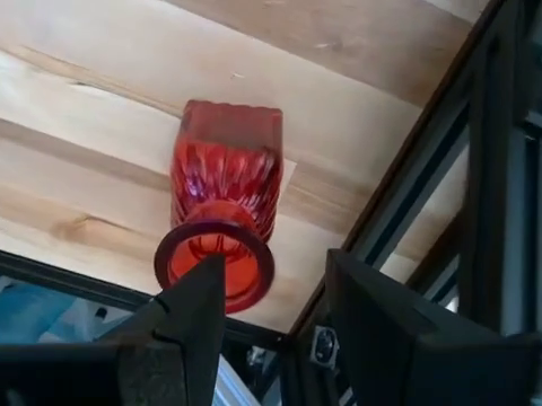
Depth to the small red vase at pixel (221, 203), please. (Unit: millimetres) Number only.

129

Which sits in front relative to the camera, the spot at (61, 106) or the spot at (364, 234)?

spot at (61, 106)

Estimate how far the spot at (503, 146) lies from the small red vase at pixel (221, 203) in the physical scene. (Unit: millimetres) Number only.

109

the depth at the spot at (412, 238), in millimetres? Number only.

237

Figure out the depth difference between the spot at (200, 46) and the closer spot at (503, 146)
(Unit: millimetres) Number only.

37

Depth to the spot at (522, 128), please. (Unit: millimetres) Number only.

144

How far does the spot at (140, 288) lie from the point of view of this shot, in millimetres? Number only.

257

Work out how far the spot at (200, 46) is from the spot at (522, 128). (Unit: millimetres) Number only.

145

